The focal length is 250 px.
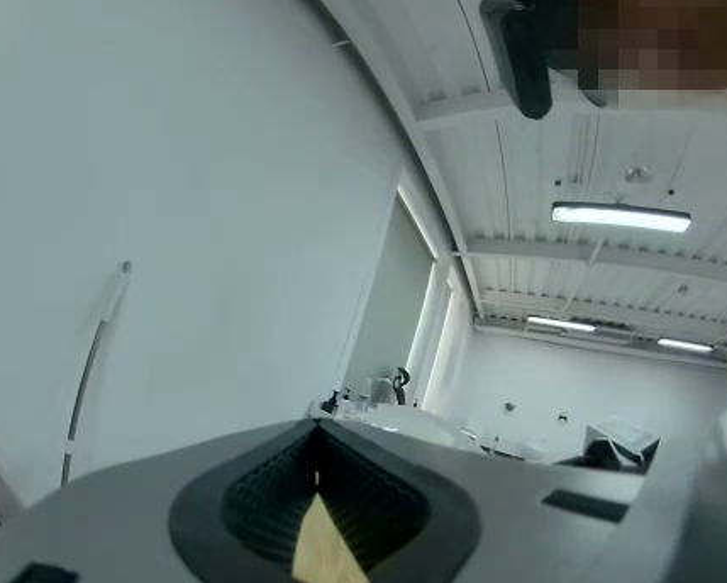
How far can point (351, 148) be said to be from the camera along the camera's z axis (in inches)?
46.62

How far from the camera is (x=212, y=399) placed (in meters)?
0.727

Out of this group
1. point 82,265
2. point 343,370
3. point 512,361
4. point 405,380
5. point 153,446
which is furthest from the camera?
point 512,361

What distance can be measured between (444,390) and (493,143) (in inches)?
131.34

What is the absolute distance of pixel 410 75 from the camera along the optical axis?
1.302 m

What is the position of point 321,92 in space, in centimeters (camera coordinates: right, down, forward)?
(-15.5, -87.9, 95.7)

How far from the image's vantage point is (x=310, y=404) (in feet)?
3.863

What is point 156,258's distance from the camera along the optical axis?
0.538 meters

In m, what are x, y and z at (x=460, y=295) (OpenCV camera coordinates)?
(1.352, 0.055, 3.563)

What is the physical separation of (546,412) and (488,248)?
11.098ft

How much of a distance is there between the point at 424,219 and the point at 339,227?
3.901 feet

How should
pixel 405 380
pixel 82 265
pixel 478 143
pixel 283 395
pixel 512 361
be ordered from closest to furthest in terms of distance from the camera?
pixel 82 265, pixel 283 395, pixel 478 143, pixel 405 380, pixel 512 361

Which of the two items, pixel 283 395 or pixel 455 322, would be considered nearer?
pixel 283 395

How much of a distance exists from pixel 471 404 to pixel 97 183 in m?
5.264

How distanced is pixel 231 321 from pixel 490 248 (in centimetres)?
273.7

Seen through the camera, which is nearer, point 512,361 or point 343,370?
point 343,370

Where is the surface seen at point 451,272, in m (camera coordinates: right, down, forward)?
(1.046, -0.231, 3.029)

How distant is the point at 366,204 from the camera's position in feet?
4.464

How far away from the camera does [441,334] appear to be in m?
3.096

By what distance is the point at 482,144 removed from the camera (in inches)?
66.48

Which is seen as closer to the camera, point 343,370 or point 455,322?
point 343,370

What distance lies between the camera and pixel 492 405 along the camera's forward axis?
4256 mm

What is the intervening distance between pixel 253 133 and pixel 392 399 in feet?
6.475
